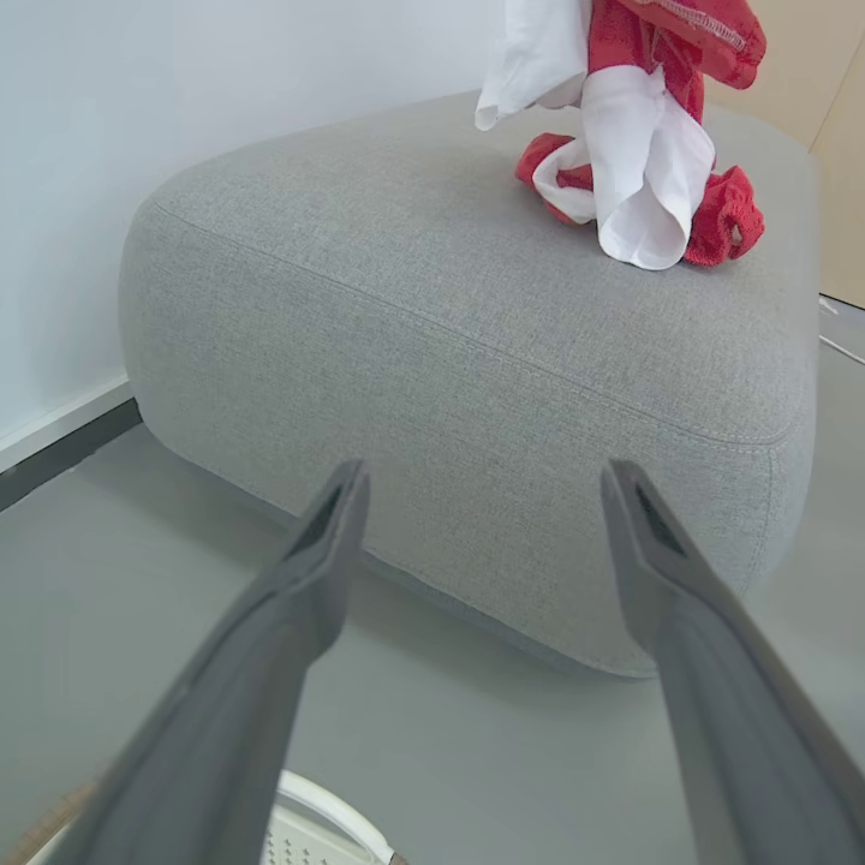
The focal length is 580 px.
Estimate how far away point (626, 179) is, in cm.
38.6
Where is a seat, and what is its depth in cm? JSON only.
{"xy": [482, 324], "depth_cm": 38.2}
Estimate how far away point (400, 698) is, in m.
0.516
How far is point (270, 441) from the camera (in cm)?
45.6
